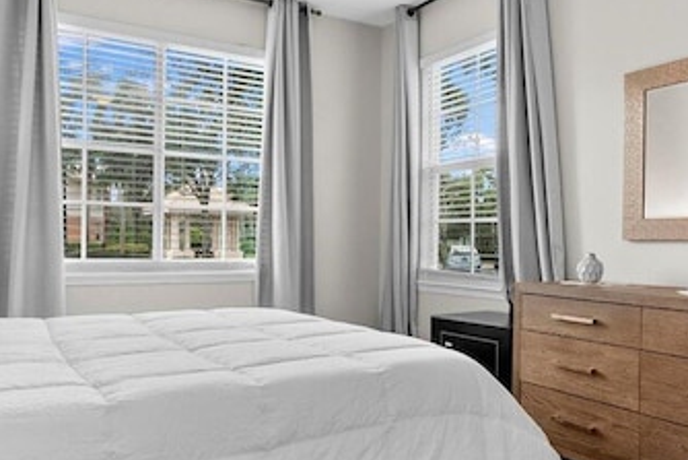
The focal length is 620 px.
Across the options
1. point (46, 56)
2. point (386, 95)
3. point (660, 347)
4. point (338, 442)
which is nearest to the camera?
point (338, 442)

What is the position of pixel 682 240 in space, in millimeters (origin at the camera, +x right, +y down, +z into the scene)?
(1456, 48, 2753)

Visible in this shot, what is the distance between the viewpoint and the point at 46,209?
3.39m

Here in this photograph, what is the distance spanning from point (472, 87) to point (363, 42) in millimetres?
1125

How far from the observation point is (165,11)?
3.95m

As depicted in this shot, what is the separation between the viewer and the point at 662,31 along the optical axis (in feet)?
9.52

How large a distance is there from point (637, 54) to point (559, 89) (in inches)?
17.7

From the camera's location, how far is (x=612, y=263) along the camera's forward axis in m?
3.07

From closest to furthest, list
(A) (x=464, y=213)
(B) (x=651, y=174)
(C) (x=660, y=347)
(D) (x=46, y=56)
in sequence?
1. (C) (x=660, y=347)
2. (B) (x=651, y=174)
3. (D) (x=46, y=56)
4. (A) (x=464, y=213)

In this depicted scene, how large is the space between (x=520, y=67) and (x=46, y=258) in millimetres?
2804

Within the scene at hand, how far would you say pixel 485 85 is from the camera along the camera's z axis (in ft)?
12.9

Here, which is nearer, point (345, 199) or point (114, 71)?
point (114, 71)

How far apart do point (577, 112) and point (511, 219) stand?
2.09 feet

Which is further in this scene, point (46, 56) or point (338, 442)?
point (46, 56)

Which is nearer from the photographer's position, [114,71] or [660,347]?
[660,347]

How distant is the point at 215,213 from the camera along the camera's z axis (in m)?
4.17

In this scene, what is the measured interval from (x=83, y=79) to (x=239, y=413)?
307cm

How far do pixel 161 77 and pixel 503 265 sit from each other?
7.97ft

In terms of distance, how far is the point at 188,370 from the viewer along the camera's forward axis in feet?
4.81

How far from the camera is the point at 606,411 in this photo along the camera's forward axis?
245 centimetres

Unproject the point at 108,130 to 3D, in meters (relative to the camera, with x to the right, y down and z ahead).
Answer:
(-1.48, -0.61, 3.80)

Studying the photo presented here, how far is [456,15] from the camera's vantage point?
13.5 feet

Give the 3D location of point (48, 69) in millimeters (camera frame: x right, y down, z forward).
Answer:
(-1666, -900, 3421)
